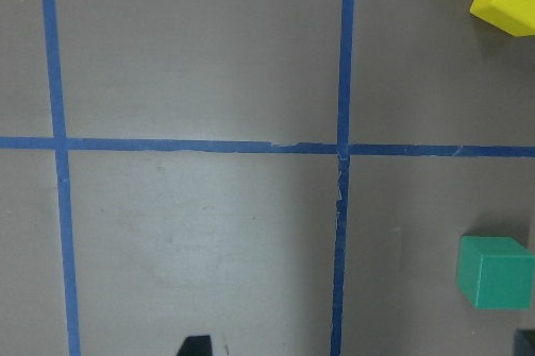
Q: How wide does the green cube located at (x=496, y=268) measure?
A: My estimate is 6.7 cm.
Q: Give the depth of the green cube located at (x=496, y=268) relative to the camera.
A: 41.6 cm from the camera.
